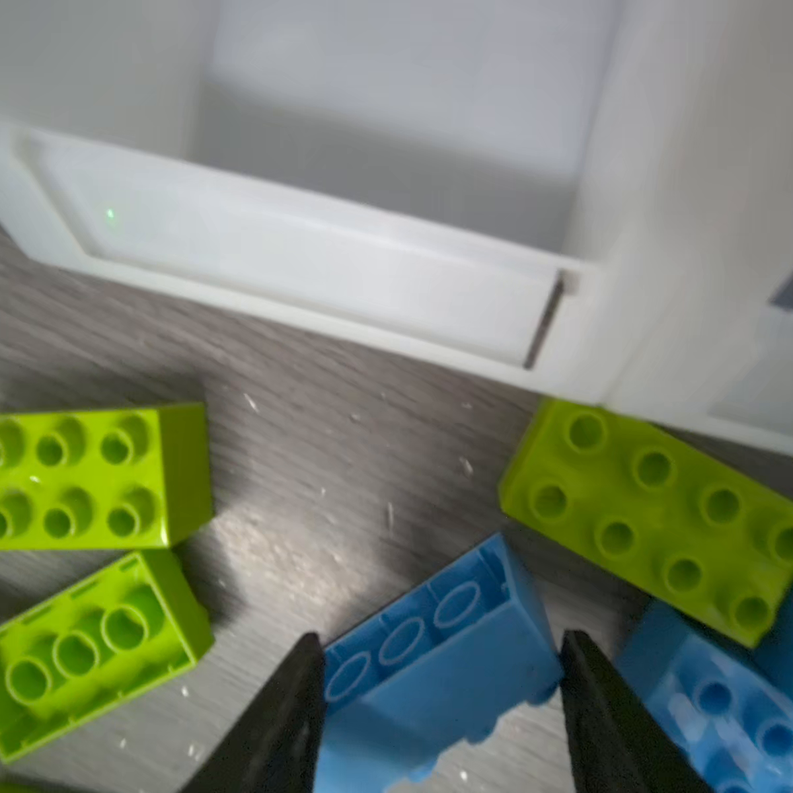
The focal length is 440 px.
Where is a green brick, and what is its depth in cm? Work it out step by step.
Pixel: (608, 486)
Endpoints: (623, 577), (694, 449)
Size in pixels = sqrt((694 - 623)^2 + (577 - 449)^2) = 146 px
True size ≈ 3.1 cm
Depth = focal length * true size / size in pixels = 440 * 3.1 / 146 = 9.3 cm
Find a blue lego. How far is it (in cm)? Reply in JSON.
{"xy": [454, 653], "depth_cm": 8.8}
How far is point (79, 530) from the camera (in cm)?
10.5
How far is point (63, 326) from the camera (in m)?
0.124
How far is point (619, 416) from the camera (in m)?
0.095
